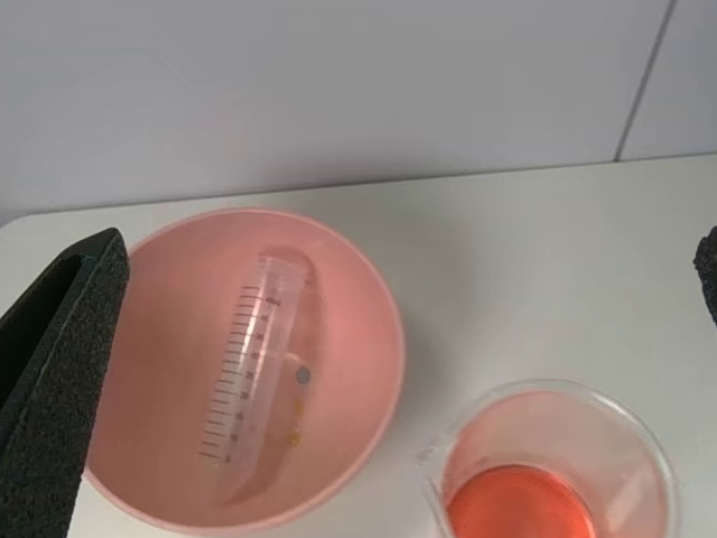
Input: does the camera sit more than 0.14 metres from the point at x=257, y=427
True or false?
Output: true
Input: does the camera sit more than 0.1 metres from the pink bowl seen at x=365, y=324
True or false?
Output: true
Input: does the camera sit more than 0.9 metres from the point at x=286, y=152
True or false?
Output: false
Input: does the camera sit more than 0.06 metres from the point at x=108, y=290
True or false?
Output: true
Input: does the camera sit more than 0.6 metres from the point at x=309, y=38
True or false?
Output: false
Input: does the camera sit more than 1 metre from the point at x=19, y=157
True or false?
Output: false
